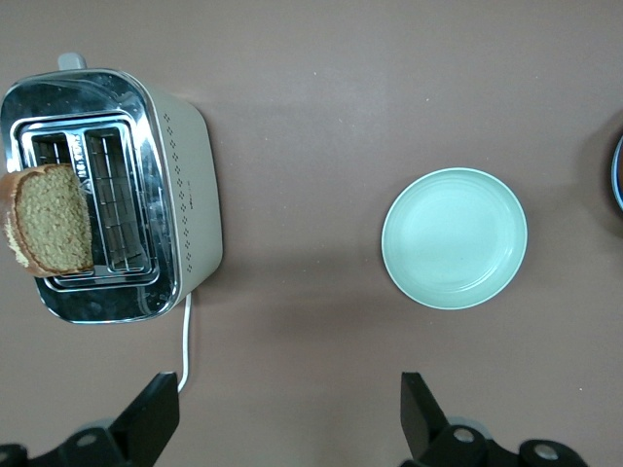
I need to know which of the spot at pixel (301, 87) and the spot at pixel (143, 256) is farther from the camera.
The spot at pixel (301, 87)
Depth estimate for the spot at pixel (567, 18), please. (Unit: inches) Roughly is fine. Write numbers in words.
Nineteen inches
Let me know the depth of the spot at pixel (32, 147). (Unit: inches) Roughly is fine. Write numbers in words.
Fourteen inches
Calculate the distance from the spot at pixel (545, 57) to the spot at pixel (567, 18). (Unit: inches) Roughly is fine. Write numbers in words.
Two inches
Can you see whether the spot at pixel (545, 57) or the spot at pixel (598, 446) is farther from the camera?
The spot at pixel (598, 446)
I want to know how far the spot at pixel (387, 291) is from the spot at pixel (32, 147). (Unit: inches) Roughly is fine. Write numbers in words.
Eighteen inches
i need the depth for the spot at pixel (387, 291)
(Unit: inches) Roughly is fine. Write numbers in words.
Twenty-two inches
